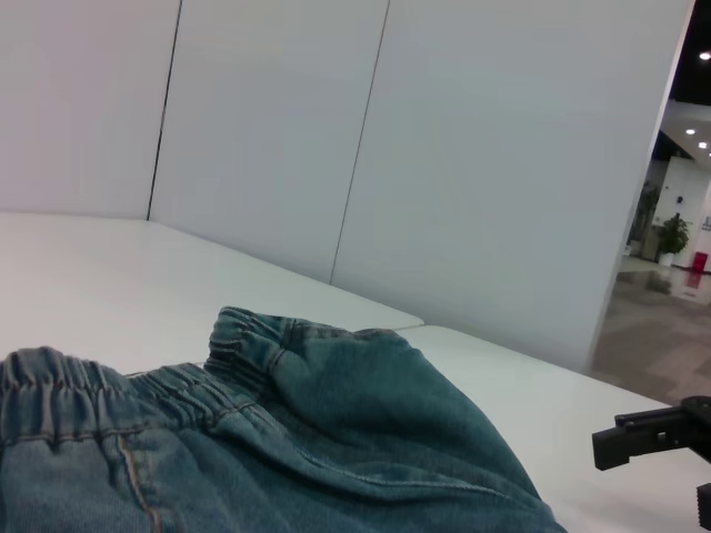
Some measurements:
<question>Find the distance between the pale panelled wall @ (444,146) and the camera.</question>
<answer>approx. 92.5 cm</answer>
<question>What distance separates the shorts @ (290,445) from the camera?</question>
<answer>approx. 33.0 cm</answer>
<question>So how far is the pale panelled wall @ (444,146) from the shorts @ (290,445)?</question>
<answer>approx. 66.8 cm</answer>
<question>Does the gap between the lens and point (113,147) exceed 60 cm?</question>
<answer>yes</answer>
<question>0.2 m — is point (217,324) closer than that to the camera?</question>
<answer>no</answer>
